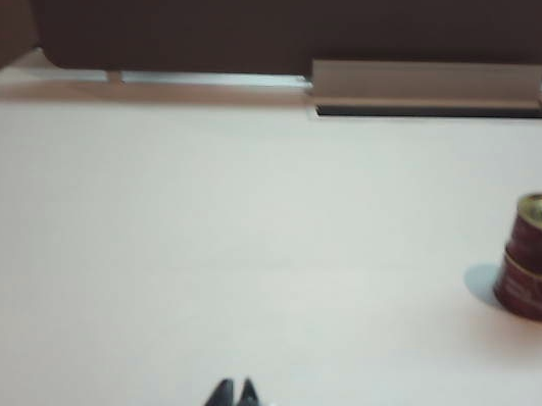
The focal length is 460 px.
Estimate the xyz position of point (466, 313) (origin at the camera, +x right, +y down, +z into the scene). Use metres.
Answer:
(0.139, 0.079, 0.325)

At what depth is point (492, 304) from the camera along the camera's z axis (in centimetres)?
33.4

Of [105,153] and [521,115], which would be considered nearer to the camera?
[105,153]

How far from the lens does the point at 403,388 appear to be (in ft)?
0.89

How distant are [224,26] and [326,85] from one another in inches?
7.03

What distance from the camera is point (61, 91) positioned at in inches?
28.78

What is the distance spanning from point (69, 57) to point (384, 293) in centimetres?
63.6

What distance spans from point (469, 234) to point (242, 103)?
406mm

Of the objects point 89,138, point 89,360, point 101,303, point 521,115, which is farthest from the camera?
point 521,115

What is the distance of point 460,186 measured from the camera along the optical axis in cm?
49.0

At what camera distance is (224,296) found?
33.7 cm

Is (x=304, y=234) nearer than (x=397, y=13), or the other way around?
(x=304, y=234)

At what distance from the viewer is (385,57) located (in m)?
0.73

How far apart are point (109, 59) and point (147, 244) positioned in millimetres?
461

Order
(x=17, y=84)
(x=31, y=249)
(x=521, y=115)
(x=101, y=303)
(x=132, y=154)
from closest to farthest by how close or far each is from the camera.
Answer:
(x=101, y=303)
(x=31, y=249)
(x=132, y=154)
(x=521, y=115)
(x=17, y=84)

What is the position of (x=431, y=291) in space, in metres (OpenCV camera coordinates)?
(0.120, 0.066, 0.345)

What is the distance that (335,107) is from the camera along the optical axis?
69.8 centimetres

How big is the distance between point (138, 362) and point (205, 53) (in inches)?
21.89

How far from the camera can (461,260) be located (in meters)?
0.38

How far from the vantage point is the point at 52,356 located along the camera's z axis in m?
0.29

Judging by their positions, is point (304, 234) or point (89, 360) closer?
point (89, 360)

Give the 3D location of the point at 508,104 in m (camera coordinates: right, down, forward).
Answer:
(0.374, -0.155, 0.726)

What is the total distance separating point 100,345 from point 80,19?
0.58 meters
